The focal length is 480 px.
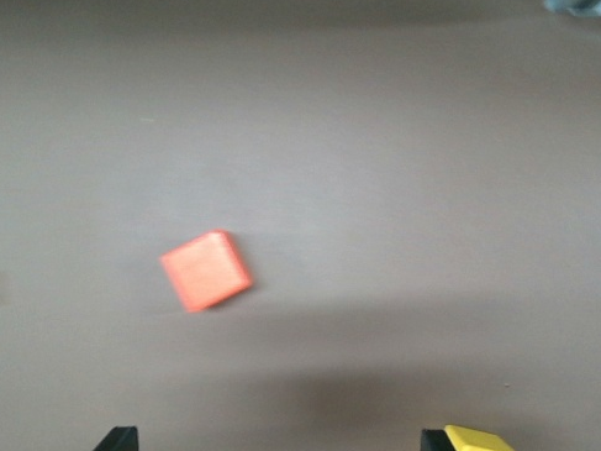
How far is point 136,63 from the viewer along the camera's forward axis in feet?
1.401

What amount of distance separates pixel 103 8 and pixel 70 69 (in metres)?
0.060

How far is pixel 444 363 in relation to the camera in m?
0.418

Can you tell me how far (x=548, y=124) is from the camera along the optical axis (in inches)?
17.00

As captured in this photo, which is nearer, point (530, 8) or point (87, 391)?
point (87, 391)

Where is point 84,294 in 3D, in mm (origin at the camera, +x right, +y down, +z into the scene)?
(-188, 60, 415)

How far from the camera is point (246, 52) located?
42.9cm

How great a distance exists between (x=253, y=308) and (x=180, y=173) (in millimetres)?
133

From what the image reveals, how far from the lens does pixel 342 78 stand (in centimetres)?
43.0

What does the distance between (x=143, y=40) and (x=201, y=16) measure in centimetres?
5.4

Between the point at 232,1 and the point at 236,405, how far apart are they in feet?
1.161

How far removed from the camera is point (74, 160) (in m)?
0.421

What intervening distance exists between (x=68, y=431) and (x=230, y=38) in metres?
0.371

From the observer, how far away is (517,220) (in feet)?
1.400

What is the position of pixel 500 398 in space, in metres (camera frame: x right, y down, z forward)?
(0.181, 0.156, 0.417)

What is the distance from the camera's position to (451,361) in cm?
41.8

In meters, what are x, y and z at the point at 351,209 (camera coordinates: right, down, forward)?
(0.045, -0.014, 0.424)

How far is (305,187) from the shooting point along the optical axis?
0.424 metres

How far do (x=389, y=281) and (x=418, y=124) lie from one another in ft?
0.465
